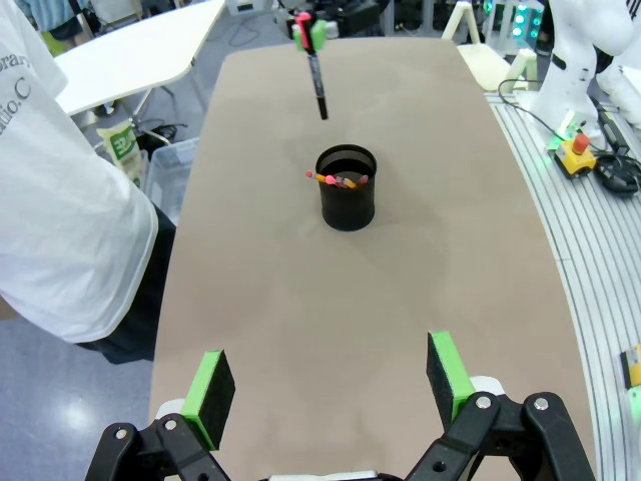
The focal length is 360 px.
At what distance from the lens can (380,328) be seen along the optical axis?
18.22 inches

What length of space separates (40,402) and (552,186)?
2.25 m

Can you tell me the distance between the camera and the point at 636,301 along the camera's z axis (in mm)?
557

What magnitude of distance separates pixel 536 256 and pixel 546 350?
14.7 centimetres

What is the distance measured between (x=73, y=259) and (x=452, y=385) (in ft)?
1.92

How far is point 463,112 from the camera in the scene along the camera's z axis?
65.6 cm

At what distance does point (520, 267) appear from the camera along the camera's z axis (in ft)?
1.58

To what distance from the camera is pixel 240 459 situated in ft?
1.28

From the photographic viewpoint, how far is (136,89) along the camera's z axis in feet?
2.77

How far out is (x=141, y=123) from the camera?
2.26 metres

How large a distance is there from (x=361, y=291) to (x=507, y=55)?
260.0 centimetres

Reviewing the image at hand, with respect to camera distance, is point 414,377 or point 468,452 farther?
point 414,377

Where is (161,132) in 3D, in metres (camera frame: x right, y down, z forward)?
(-1.074, -0.779, 2.156)

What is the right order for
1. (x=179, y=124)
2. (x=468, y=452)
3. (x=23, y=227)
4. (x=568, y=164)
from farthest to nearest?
(x=179, y=124), (x=568, y=164), (x=23, y=227), (x=468, y=452)

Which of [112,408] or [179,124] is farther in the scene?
[179,124]

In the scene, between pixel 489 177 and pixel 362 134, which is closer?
pixel 489 177

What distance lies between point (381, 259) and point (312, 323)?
0.13m

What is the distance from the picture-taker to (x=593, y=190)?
0.70m

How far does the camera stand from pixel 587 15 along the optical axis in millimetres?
485

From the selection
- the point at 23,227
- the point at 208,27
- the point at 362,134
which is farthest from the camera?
the point at 208,27

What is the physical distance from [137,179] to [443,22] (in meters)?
2.43

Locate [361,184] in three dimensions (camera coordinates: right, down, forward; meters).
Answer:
(0.047, -0.083, 0.454)

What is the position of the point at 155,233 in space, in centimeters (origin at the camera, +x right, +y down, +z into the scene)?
(-34.5, -3.3, 69.0)
